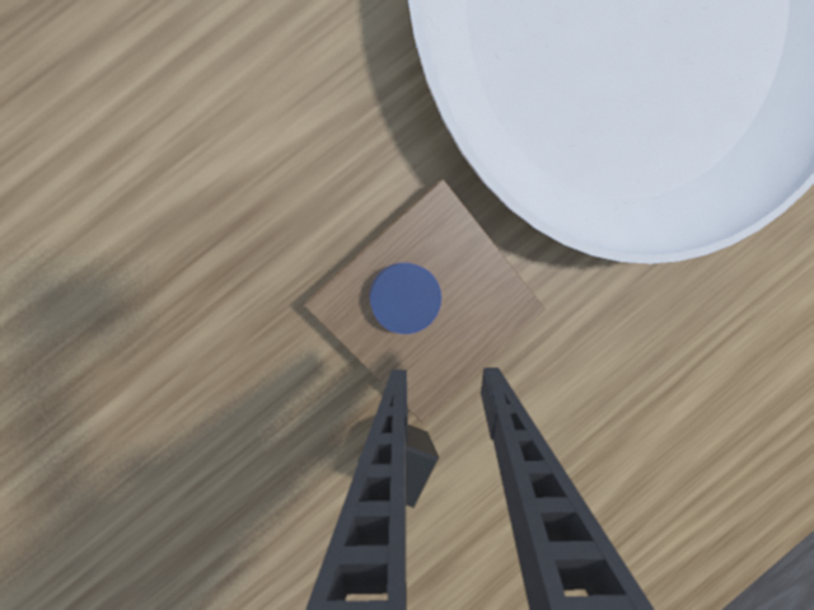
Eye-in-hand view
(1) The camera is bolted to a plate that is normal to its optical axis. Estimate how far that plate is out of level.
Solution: 14 deg.
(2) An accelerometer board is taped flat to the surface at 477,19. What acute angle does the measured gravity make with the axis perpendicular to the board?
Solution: 0 deg.
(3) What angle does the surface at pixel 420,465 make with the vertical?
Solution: 90 deg.
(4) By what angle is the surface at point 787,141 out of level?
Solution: 35 deg.
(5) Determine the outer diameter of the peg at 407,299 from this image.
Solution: 1 inch.
